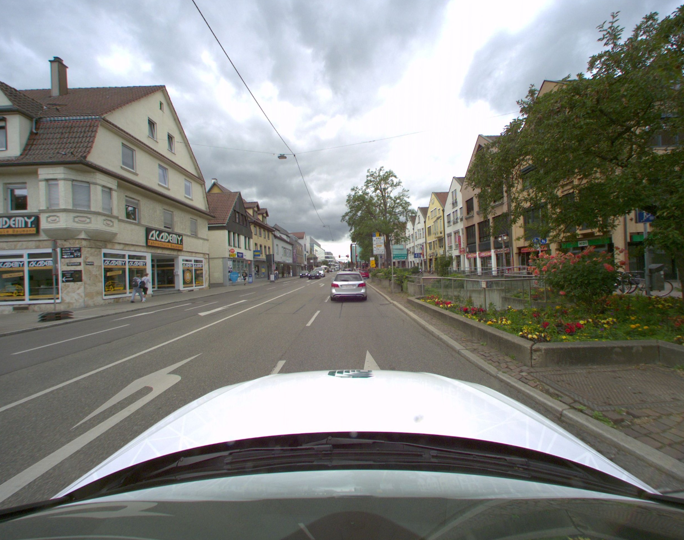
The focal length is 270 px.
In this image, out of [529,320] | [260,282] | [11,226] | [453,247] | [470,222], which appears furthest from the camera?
[453,247]

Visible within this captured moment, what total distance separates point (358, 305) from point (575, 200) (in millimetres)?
7954

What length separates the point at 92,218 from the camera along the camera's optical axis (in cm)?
1417

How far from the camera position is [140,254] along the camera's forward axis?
17813mm

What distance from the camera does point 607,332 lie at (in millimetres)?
4373

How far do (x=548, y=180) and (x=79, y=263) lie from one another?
62.7 ft

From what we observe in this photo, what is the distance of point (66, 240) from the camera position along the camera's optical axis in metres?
13.9

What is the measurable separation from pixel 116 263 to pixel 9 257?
4.72 meters

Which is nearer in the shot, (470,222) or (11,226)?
(11,226)

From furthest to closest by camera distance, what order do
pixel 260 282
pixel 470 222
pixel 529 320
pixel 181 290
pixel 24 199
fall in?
pixel 260 282 → pixel 470 222 → pixel 181 290 → pixel 24 199 → pixel 529 320

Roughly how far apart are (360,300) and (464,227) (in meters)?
27.5

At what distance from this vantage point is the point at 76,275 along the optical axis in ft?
45.4

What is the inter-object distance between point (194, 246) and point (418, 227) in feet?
172

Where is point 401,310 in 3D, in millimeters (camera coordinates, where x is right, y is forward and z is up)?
(2148, 9764, -1455)

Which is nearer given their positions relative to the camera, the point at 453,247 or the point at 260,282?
the point at 260,282

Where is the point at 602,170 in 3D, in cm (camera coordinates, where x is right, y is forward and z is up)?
(395, 403, 150)

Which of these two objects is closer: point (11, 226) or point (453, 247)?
point (11, 226)

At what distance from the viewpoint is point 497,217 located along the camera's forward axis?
596 cm

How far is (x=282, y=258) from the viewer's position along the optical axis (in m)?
56.4

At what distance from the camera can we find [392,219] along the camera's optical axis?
133 ft

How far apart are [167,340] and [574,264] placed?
9.62m

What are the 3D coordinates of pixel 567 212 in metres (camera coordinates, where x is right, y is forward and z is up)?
(4.12, 4.86, 1.05)

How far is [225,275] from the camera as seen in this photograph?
30.3 meters
